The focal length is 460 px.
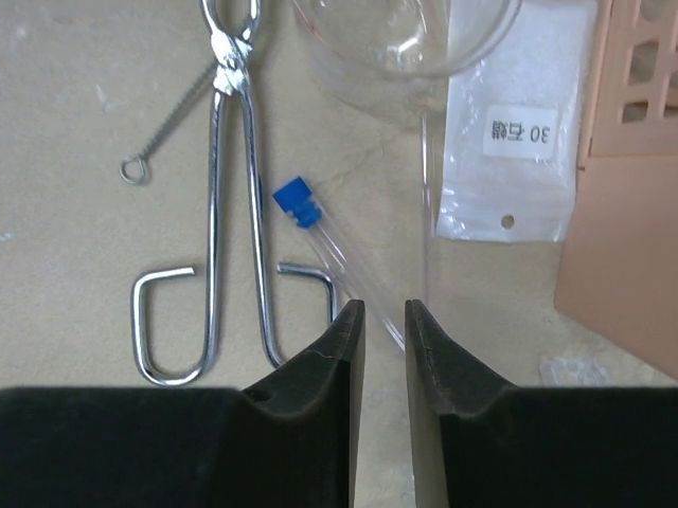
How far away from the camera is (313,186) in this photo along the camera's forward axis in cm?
17.8

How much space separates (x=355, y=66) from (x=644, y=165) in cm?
10.8

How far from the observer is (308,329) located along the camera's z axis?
188mm

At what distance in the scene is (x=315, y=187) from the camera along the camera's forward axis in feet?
0.583

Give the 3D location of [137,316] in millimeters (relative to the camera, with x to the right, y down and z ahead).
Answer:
(-75, 24, 181)

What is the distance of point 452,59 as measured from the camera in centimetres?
17.2

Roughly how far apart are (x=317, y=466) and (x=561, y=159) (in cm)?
16.5

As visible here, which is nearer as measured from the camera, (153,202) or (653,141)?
(653,141)

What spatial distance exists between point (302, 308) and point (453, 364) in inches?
4.12

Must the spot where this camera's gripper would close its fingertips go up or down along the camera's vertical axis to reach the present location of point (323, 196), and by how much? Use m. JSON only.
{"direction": "up", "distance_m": 0.040}

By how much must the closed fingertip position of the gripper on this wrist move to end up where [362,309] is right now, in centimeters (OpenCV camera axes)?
(-0.7, 0.1, 0.7)

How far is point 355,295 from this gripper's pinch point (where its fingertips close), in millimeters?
39

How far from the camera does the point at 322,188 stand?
178mm

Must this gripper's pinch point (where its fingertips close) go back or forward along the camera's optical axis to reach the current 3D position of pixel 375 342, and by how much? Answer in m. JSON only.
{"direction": "forward", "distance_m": 0.043}

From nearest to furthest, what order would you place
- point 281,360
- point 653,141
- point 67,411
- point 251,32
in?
point 67,411 < point 653,141 < point 251,32 < point 281,360

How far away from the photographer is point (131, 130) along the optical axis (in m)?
0.169

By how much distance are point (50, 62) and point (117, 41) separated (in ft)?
0.074

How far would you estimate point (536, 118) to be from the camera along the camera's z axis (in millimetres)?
177

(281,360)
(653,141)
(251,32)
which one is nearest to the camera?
(653,141)

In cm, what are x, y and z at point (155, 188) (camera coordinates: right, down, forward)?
(-6.6, -2.3, 17.4)

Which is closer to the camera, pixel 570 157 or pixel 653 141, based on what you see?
pixel 653 141

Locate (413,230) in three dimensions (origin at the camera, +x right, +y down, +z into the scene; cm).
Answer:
(3.0, -1.0, 18.4)

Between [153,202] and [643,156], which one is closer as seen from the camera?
[643,156]

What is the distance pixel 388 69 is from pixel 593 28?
0.085 meters

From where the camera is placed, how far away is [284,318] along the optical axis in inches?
7.34

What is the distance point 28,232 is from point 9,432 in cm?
16.4

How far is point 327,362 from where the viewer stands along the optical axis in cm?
9.3
